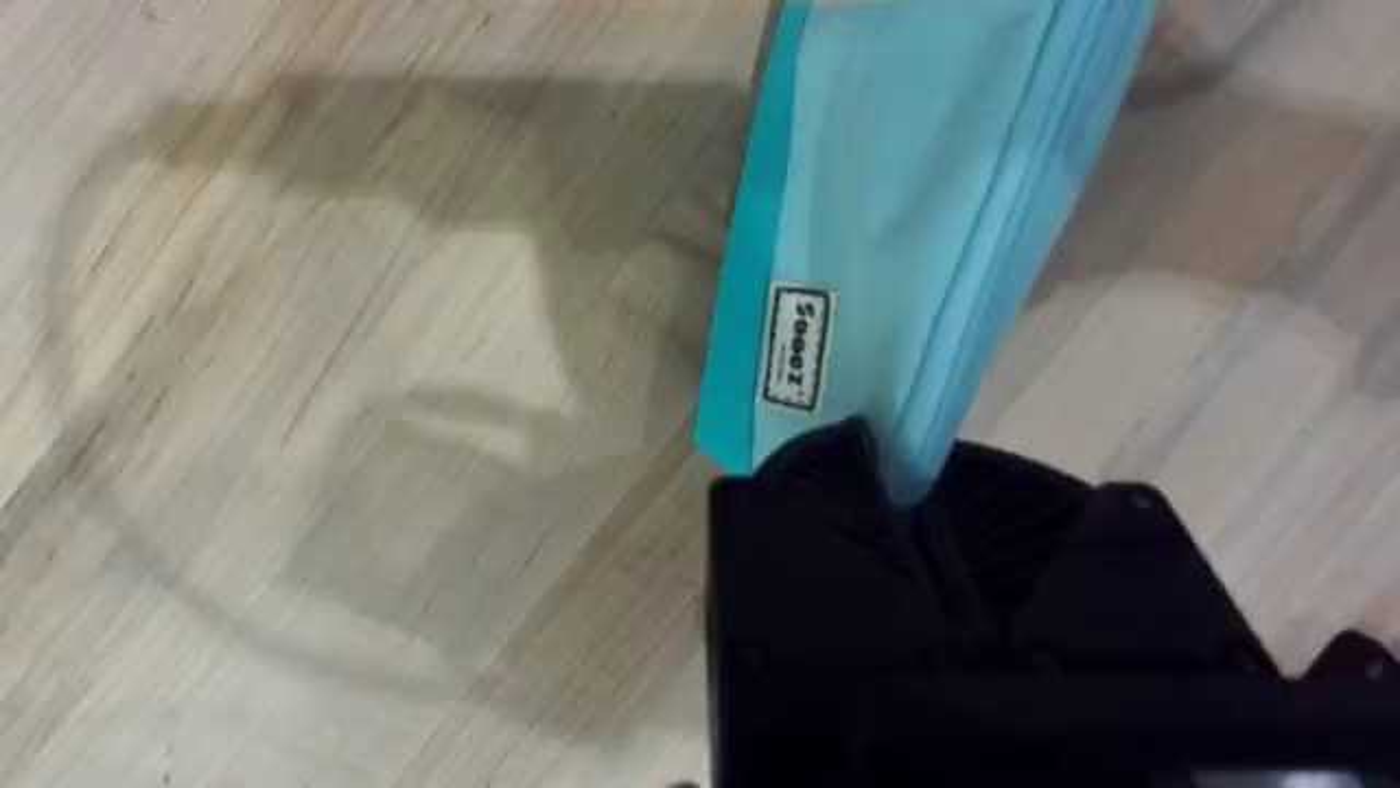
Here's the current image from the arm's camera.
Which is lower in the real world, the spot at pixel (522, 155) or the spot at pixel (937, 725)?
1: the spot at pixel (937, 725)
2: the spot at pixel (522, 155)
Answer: 2
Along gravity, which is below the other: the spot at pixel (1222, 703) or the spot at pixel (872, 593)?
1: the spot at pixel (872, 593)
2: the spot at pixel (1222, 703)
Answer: 1
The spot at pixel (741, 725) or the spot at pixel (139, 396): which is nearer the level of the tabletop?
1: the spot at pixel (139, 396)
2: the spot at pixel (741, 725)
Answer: 1
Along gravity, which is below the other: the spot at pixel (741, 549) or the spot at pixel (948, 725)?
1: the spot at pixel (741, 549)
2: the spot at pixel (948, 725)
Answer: 1
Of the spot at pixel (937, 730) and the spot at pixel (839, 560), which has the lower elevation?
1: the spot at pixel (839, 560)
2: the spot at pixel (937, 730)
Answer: 1
